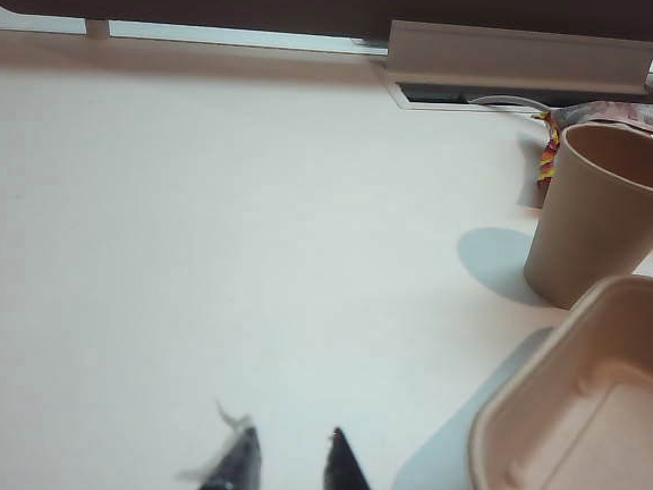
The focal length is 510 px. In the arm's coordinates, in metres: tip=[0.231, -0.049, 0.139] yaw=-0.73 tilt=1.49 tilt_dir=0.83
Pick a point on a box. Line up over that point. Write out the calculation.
Box: pixel (605, 422)
Where the gripper would land: below the image
Offset right in the image ≈ 0.147 m
Offset up in the image ≈ 0.104 m
Image right, in the arm's axes = (cos(yaw), sin(yaw)) = (cos(-0.73), sin(-0.73)) = (0.745, -0.667)
Image up, in the arm's axes = (-sin(yaw), cos(yaw)) = (0.667, 0.745)
Move = offset right × image right + offset up × image up = 0.147 × (0.745, -0.667) + 0.104 × (0.667, 0.745) = (0.179, -0.021) m
Goal = tip + move = (0.231, -0.049) + (0.179, -0.021) = (0.410, -0.070) m
Distance to move = √(0.179² + (-0.021)²) = 0.180 m
Lined up before moving (within 0.02 m)? 0.180 ≥ 0.02, so no
